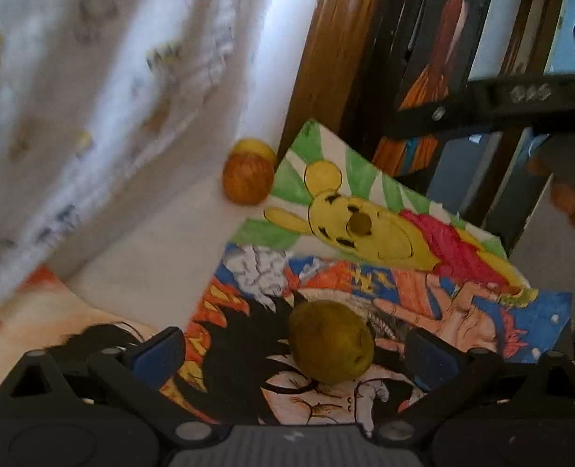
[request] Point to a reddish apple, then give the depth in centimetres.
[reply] column 248, row 179, 38.8 cm
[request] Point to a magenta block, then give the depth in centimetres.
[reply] No magenta block in view, so I can't say.
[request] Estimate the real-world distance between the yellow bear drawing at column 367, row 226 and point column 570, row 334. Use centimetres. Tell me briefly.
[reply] Roughly 27.9 cm in a straight line.
